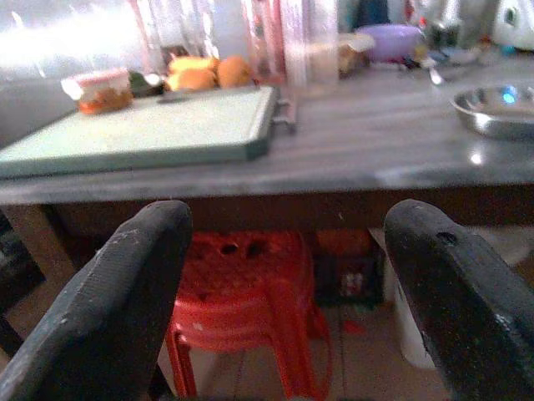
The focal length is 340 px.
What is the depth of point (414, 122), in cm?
40.3
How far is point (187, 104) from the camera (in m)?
0.551
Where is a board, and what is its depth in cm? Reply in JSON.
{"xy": [151, 129], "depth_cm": 46.0}
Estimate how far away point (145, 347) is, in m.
0.069
